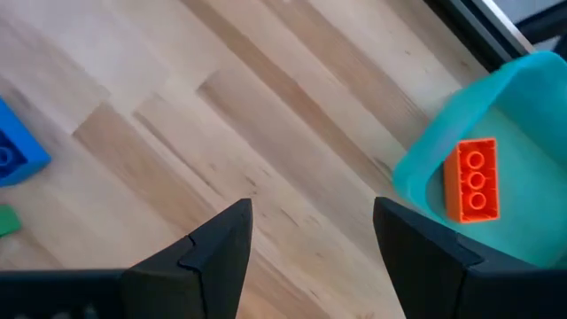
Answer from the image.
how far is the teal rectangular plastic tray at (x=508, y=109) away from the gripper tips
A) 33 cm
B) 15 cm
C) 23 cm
C
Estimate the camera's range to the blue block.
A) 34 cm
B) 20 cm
B
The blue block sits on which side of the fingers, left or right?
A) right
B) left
B
